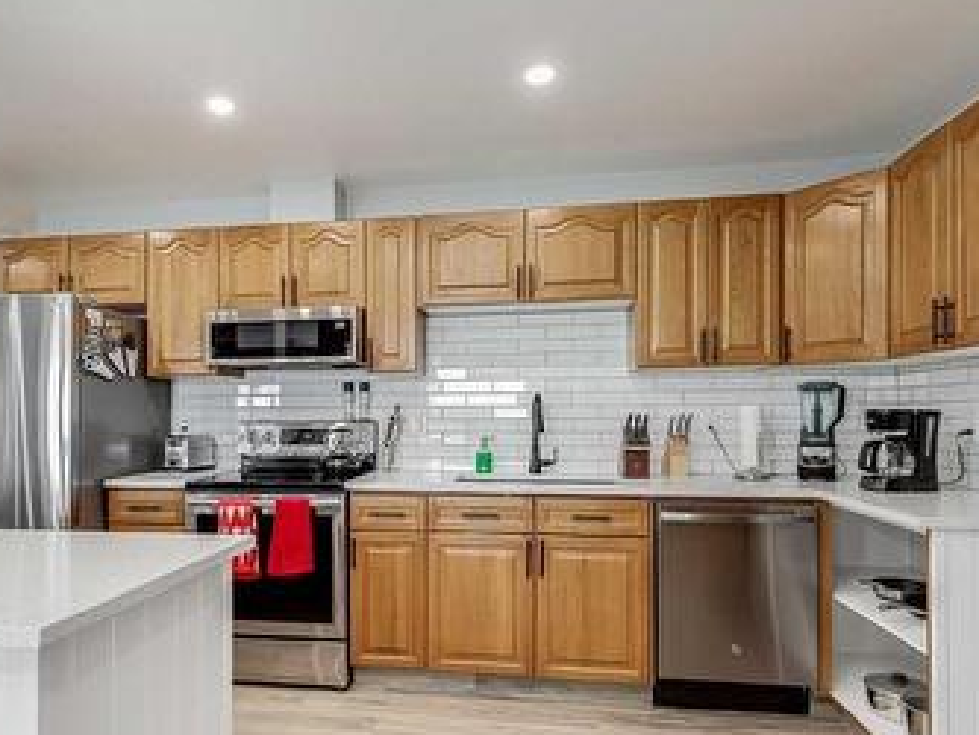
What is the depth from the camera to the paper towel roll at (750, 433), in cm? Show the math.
Opposite edges: (749, 404), (749, 468)
Actual size parallel to the image plane ≈ 29.3 cm
Size in pixels = 468 − 404 = 64 px
Focal length ≈ 770 px
Depth = focal length × actual size ÷ size in pixels = 770 × 29.3 ÷ 64 = 352.5 cm
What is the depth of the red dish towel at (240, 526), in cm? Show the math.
Opposite edges: (236, 497), (241, 580)
Actual size parallel to the image plane ≈ 36.8 cm
Size in pixels = √((241 − 236)² + (580 − 497)²) = 83 px
Depth = focal length × actual size ÷ size in pixels = 770 × 36.8 ÷ 83 = 341.4 cm
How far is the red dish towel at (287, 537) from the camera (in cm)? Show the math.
Opposite edges: (290, 496), (290, 578)
Actual size parallel to the image plane ≈ 35.6 cm
Size in pixels = 578 − 496 = 82 px
Depth = focal length × actual size ÷ size in pixels = 770 × 35.6 ÷ 82 = 334.3 cm
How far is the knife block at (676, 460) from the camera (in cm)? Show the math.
Opposite edges: (677, 436), (676, 479)
Actual size parallel to the image plane ≈ 20.7 cm
Size in pixels = √((677 − 676)² + (479 − 436)²) = 43 px
Depth = focal length × actual size ÷ size in pixels = 770 × 20.7 ÷ 43 = 370.7 cm
